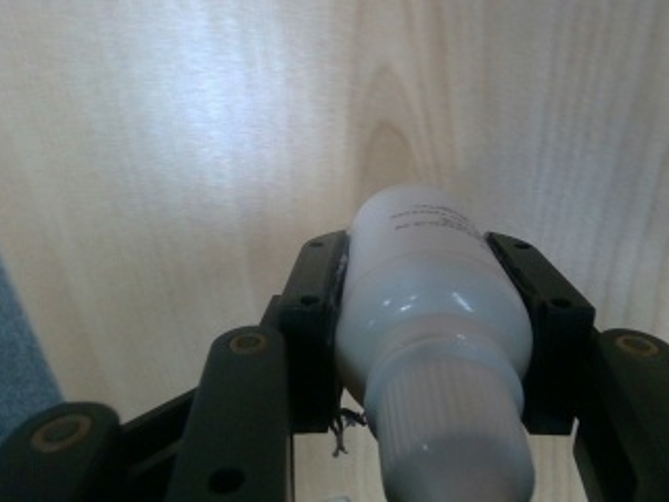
depth of pixel (x=427, y=187): 13.0 centimeters
depth to the white plastic bottle located at (x=429, y=314): 7.0 centimeters
pixel (x=34, y=287) camera distance: 15.7 centimeters
pixel (x=139, y=321) z-depth: 16.1 centimeters
range to pixel (x=458, y=379): 6.0 centimeters
est. distance the white plastic bottle located at (x=429, y=314) to pixel (x=34, y=287): 14.3 centimeters
pixel (x=427, y=187) → pixel (x=607, y=482) length: 8.6 centimeters
